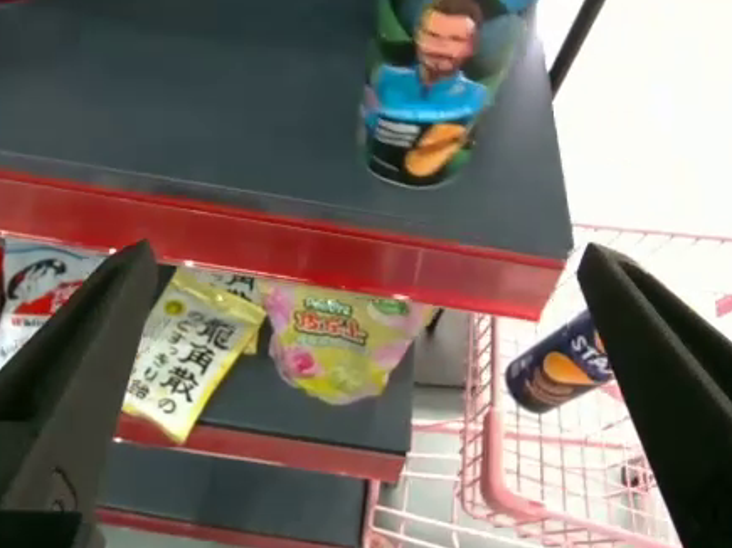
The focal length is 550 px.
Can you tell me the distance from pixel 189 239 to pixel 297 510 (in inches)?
31.03

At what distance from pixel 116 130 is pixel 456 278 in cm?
20.6

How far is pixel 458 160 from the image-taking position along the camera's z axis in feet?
0.988

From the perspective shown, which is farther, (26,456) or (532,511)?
(532,511)

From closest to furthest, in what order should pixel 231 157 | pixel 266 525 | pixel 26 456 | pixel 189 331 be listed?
1. pixel 26 456
2. pixel 231 157
3. pixel 189 331
4. pixel 266 525

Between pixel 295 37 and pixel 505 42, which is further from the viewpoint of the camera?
pixel 295 37

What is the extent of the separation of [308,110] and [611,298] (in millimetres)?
261

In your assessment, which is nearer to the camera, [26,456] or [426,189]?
[26,456]

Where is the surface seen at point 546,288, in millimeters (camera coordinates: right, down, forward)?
(98, 8, 314)

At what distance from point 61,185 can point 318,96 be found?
0.160 m

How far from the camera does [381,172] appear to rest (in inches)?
12.03

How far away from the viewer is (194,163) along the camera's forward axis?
11.52 inches

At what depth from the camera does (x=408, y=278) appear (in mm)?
310

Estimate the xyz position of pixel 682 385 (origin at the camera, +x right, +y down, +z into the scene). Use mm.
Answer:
(48, 17, 89)

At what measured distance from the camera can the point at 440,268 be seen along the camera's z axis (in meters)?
0.306

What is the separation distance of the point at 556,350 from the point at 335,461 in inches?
11.40

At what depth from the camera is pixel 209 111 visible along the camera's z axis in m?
0.320

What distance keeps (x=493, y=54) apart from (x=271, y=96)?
0.486 ft

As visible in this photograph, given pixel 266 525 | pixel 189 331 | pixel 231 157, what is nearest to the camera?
pixel 231 157

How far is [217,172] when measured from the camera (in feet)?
0.959

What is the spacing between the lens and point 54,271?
648mm

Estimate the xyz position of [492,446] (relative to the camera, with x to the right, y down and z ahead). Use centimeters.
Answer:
(10.0, 14.0, 45.5)

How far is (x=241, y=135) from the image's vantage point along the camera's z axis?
31.3cm
